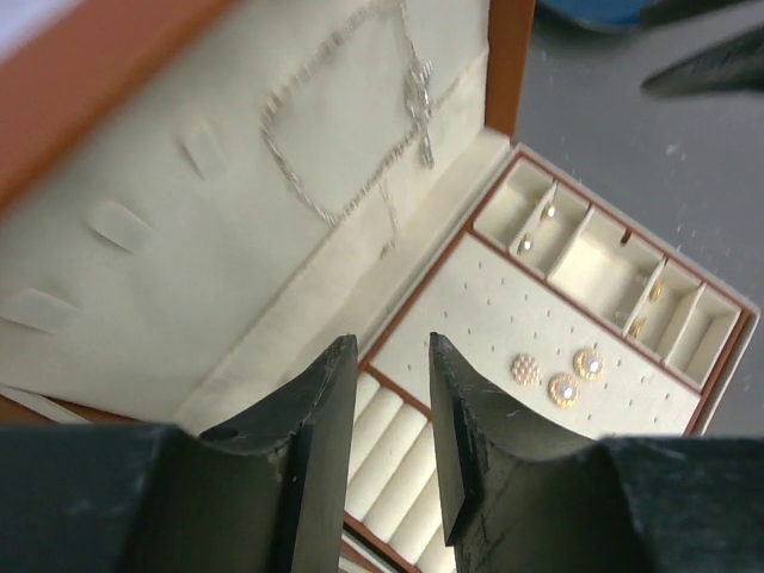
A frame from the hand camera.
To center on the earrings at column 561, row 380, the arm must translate right.
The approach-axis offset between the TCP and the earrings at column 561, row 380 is 3 cm.
